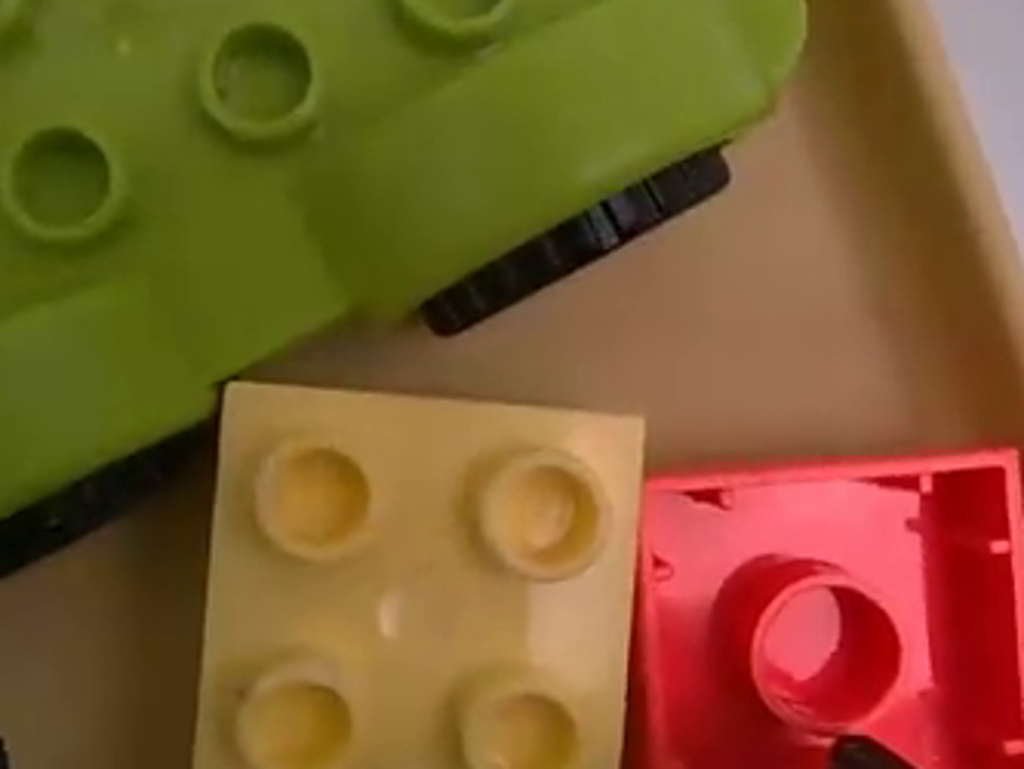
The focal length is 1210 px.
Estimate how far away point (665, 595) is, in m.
0.100
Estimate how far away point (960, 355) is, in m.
0.104
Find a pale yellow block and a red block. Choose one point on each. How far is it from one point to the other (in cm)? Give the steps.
Pale yellow block: pixel (410, 739), depth ≈ 8.9 cm
Red block: pixel (825, 601), depth ≈ 10.1 cm
Offset across the image ≈ 3.6 cm
Depth offset = 10.1 - 8.9 = 1.2 cm
Distance = √(offset across the image² + depth offset²) = √(3.6² + 1.2²) = 3.8 cm
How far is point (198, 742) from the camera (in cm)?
9.0
